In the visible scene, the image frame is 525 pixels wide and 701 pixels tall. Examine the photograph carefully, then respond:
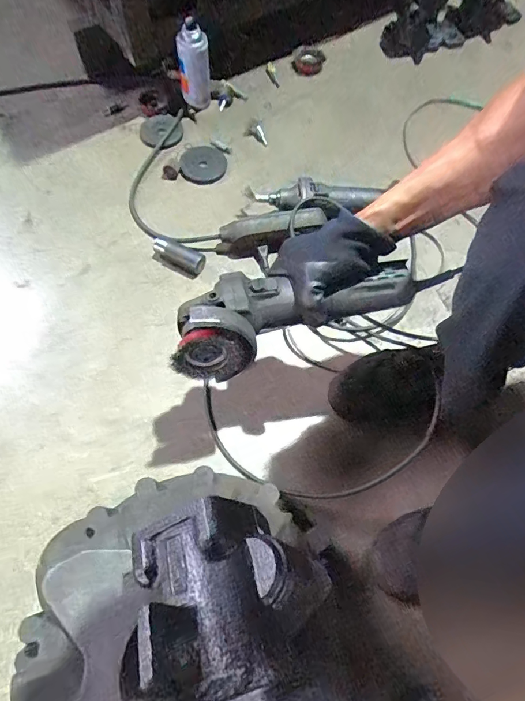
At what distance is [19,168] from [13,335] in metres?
0.376

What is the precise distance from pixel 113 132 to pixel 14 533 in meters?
0.732

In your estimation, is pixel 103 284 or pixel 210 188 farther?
pixel 210 188

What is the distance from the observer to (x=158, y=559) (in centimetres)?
30.1

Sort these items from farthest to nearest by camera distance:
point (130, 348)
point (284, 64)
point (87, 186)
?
1. point (284, 64)
2. point (87, 186)
3. point (130, 348)

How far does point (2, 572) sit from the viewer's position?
21.12 inches

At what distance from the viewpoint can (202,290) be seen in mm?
733

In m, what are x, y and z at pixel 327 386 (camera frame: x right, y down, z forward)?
(0.100, 0.055, 0.654)

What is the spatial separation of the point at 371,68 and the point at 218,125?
0.405 meters

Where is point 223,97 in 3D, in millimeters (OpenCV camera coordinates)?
(-83, -536, 900)

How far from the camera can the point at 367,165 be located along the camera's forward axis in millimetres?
913

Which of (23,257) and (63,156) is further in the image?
(63,156)

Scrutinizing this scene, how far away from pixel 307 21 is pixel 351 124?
391mm

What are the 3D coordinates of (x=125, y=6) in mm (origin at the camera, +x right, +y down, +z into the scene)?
(-238, -596, 736)

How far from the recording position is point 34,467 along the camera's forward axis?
58.7 cm

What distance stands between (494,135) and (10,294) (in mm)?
710

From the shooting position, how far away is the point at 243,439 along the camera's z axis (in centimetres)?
62.1

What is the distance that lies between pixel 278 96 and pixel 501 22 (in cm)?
65.1

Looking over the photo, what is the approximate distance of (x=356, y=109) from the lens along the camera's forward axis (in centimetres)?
94.2

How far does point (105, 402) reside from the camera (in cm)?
63.1

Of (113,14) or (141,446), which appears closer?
(141,446)

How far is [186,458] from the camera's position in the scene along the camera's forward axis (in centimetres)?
60.3

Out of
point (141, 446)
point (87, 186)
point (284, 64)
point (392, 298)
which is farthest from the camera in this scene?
point (284, 64)
